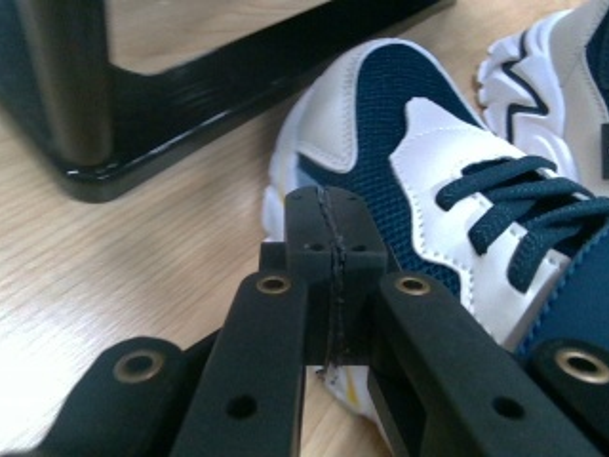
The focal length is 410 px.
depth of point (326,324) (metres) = 0.084
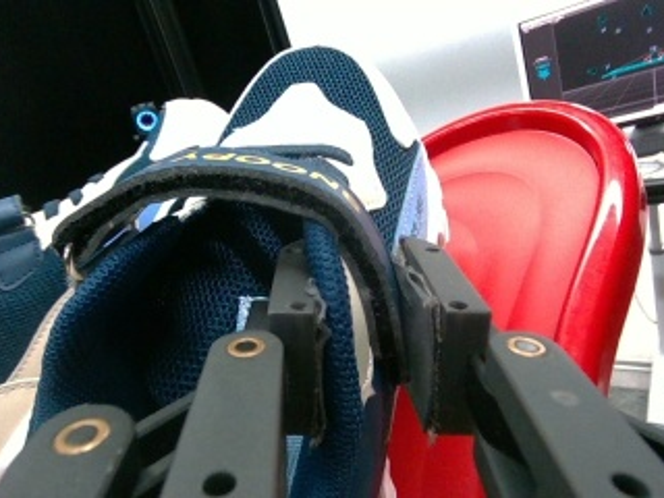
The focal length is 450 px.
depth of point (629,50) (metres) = 1.225
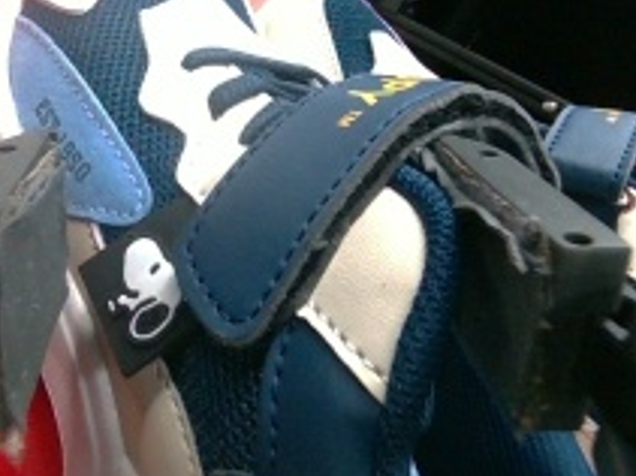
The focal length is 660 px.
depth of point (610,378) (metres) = 0.079
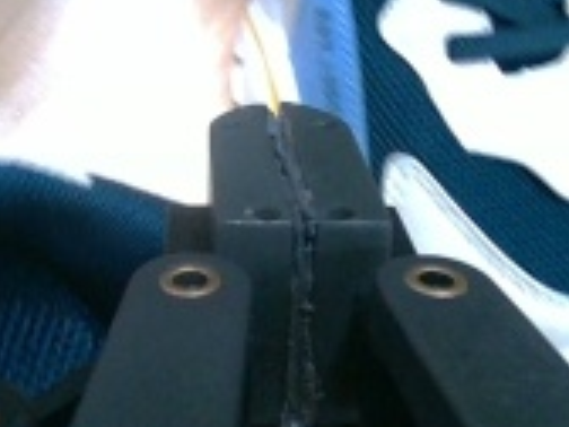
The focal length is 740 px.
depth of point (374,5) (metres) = 0.161
